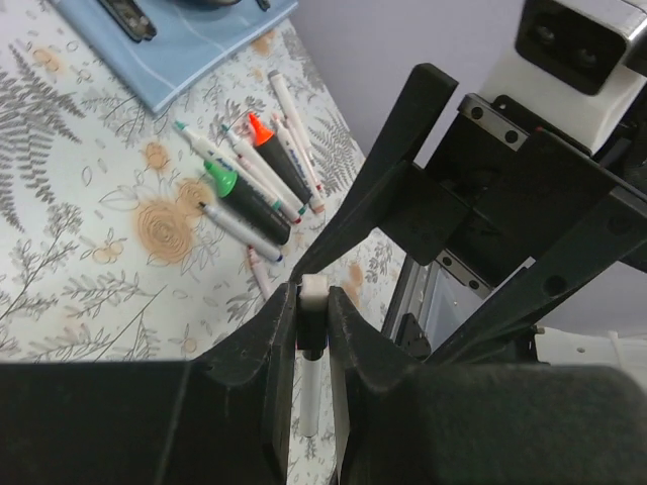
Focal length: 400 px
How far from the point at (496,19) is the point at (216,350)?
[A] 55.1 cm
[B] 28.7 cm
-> A
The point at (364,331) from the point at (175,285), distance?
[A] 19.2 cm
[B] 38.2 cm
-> A
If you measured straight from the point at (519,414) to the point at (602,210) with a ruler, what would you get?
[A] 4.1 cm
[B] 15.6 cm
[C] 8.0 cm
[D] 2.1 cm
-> B
